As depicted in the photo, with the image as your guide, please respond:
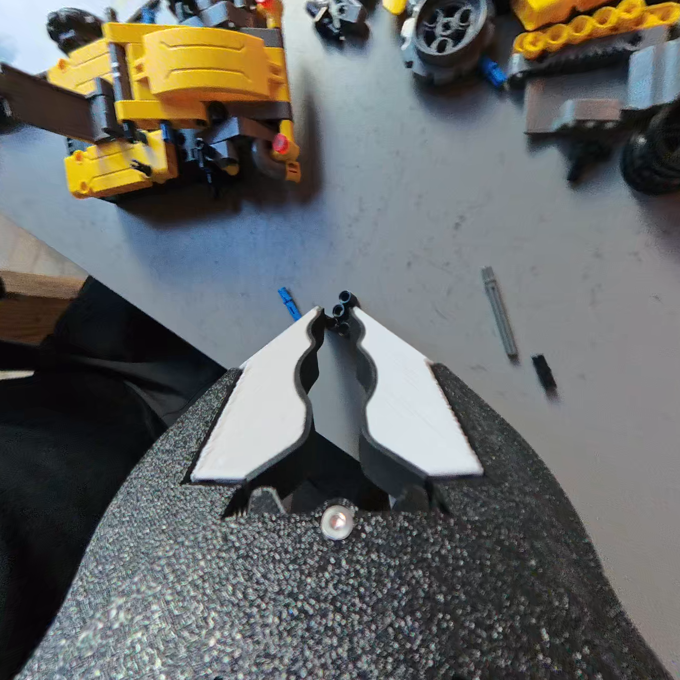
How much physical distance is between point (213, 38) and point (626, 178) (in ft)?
0.618

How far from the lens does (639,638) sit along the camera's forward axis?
4.4cm

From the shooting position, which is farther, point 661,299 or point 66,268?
point 66,268

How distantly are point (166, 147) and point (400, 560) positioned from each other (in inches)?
7.83

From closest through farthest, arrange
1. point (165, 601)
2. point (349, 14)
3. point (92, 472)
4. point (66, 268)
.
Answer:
point (165, 601), point (349, 14), point (92, 472), point (66, 268)

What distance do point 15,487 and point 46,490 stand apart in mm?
18

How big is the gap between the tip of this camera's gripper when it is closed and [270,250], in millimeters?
60

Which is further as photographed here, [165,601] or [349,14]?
[349,14]

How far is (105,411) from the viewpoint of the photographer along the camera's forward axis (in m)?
0.282

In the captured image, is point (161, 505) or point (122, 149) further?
point (122, 149)

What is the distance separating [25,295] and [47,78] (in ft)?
2.848

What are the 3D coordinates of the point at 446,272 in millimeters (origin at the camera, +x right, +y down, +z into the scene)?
(54, -34, 144)

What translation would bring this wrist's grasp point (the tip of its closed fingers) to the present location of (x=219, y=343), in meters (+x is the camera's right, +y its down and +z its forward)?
(-0.077, 0.016, 0.030)

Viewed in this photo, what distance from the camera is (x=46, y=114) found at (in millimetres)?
144

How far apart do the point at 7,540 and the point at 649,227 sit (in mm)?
402

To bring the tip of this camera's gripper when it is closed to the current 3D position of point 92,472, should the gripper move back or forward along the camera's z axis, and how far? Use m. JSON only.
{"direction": "forward", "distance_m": 0.085}

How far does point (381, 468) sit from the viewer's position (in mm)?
71

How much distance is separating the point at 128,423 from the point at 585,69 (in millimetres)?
403

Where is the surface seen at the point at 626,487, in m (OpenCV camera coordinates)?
(0.127, 0.066, 0.127)

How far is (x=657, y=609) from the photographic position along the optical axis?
12.5cm

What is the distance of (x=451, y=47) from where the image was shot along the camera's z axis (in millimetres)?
129

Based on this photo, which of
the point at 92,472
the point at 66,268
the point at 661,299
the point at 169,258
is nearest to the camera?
the point at 661,299

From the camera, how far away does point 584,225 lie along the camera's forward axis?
0.127 meters

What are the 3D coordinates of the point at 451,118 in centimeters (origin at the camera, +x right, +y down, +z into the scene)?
(5.5, -10.9, 14.1)

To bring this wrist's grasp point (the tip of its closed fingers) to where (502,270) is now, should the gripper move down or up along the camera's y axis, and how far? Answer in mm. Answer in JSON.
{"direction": "up", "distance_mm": 19}

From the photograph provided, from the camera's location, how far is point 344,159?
0.512ft

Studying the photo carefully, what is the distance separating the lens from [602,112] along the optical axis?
11.4 cm
